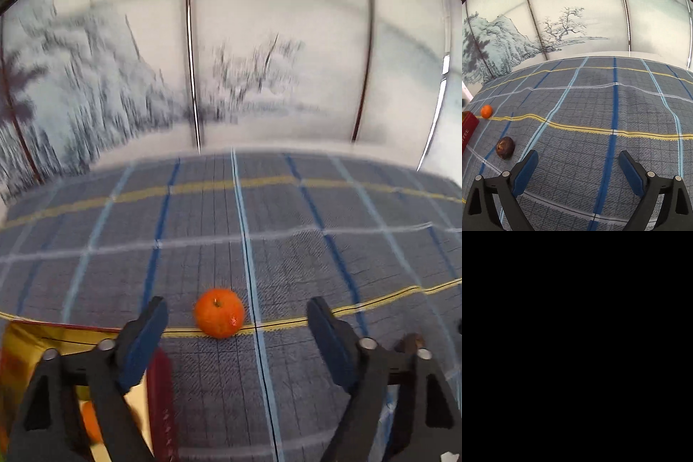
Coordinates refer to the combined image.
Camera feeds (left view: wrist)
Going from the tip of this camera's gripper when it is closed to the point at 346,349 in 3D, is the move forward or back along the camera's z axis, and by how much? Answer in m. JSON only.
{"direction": "back", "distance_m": 0.064}

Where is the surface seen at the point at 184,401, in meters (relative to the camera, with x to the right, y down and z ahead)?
(-0.041, 0.143, 0.140)

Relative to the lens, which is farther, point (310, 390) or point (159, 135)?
point (159, 135)

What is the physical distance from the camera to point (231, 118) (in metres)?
0.513

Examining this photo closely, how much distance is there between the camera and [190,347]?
0.176 meters

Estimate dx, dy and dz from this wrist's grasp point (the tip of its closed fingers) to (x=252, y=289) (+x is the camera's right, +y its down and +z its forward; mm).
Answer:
(18, 19, 89)

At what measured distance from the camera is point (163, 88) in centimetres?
41.8

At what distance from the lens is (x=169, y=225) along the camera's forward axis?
0.285 metres

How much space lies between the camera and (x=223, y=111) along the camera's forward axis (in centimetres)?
49.6

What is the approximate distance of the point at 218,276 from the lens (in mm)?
229

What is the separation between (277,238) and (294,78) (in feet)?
1.474

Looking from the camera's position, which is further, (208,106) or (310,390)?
(208,106)

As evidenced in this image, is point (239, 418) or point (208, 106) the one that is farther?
point (208, 106)

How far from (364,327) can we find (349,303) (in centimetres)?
3.2

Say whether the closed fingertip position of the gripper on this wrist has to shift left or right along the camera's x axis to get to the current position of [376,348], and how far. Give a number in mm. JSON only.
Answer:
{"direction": "right", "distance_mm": 53}

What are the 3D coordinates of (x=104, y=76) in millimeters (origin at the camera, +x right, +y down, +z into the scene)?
(-289, -355, 339)

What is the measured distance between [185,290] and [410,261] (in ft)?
0.994

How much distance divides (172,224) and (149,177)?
0.144m

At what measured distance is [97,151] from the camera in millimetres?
465

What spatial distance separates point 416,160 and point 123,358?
1.106 metres

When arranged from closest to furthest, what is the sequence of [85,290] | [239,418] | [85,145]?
[239,418], [85,290], [85,145]

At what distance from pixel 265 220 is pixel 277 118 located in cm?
38.2

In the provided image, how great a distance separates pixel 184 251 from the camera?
254 millimetres

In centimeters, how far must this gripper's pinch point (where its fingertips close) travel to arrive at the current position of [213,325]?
5.5

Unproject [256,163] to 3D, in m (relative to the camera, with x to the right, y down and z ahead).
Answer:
(0.048, -0.126, 0.395)

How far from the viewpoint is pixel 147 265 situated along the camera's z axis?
9.44 inches

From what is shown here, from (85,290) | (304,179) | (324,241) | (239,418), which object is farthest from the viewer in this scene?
(304,179)
